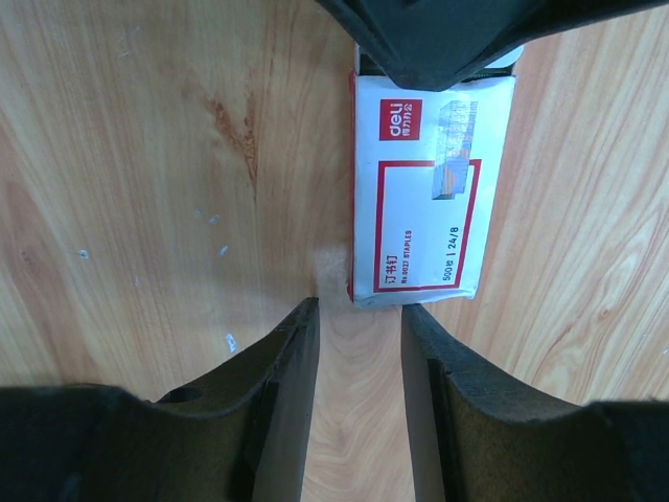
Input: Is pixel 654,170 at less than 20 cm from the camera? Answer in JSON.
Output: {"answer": true}
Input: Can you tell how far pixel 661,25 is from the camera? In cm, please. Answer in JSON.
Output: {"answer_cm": 10.9}
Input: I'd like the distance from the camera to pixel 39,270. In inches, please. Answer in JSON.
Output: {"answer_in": 5.5}
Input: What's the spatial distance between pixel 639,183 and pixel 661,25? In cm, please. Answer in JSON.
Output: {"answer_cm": 4.5}
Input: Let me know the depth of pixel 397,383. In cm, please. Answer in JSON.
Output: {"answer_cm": 17.6}
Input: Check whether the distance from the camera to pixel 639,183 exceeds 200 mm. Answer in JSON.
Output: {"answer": false}
